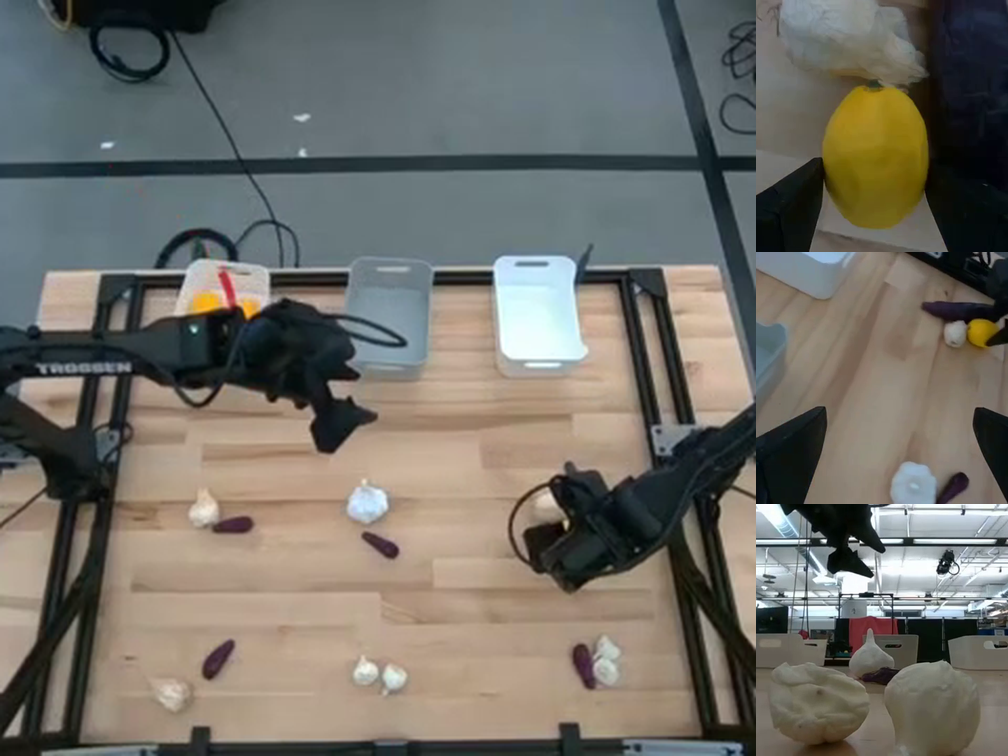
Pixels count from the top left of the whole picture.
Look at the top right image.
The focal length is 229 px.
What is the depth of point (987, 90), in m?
0.084
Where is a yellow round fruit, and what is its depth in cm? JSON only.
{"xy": [874, 155], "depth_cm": 8.8}
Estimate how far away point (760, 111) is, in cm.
12.6
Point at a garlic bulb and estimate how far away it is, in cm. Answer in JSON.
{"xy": [840, 36], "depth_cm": 8.5}
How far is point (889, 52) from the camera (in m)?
0.093
